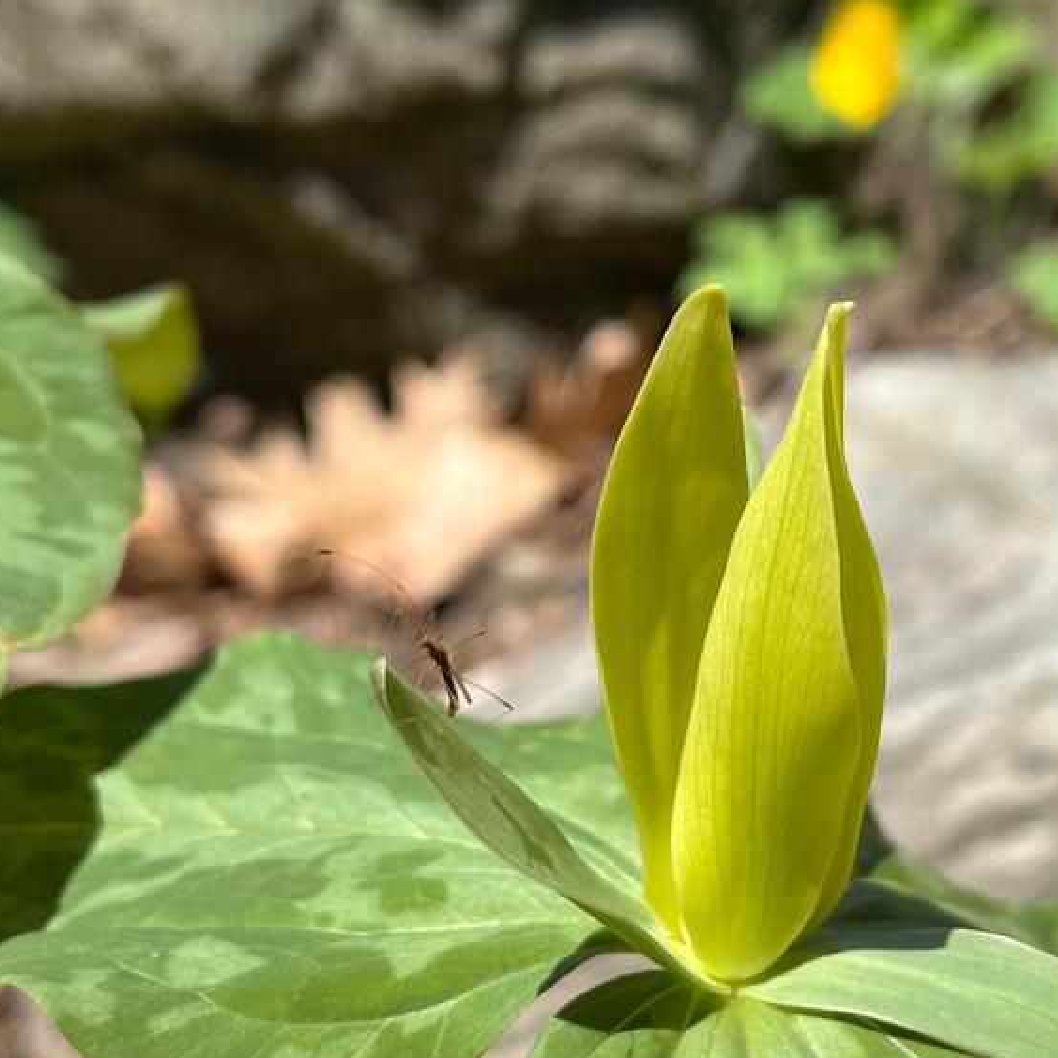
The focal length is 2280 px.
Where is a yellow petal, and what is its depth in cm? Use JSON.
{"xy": [770, 709], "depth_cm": 17.4}
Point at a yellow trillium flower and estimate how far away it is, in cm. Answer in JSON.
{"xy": [739, 650], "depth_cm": 17.2}
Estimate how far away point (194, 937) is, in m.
0.182
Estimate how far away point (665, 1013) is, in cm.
18.5
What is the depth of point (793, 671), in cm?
17.1
